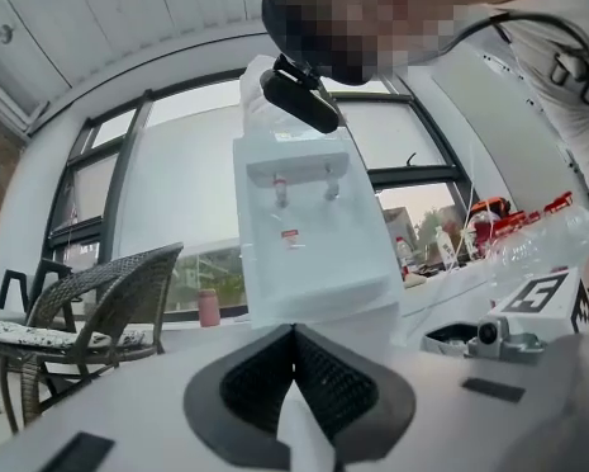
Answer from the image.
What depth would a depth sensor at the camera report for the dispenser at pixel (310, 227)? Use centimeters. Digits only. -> 39.7
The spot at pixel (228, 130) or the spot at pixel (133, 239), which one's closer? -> spot at pixel (133, 239)
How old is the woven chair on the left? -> The photo doesn't show how old the chair is, so I can't tell.
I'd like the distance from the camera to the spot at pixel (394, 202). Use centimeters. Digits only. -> 117.9
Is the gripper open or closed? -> The gripper looks closed, with its two jaws meeting at the tips.
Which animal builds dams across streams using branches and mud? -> The beaver
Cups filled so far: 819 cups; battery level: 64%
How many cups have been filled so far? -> So far, 819 cups have been filled.
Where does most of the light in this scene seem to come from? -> Daylight through the windows
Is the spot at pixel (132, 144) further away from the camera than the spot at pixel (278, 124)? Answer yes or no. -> Yes
